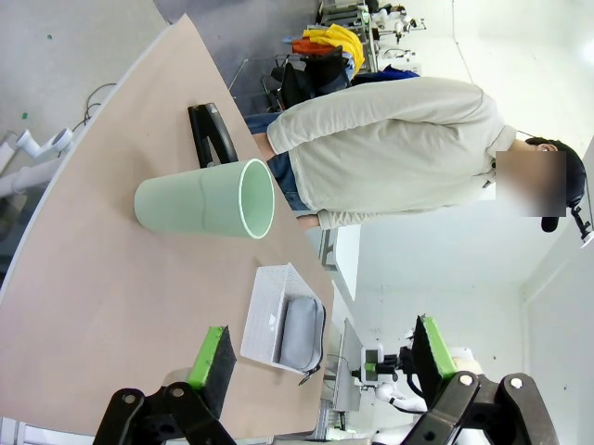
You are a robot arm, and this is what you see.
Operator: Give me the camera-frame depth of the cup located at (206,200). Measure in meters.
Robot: 0.334m
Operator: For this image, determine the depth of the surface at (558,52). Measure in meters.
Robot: 3.743m
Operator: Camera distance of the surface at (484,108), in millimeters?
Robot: 719mm
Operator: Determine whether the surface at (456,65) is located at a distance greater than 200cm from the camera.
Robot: yes
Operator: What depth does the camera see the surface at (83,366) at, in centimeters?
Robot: 29.4cm
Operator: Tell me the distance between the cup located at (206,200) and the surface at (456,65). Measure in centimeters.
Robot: 534.6cm
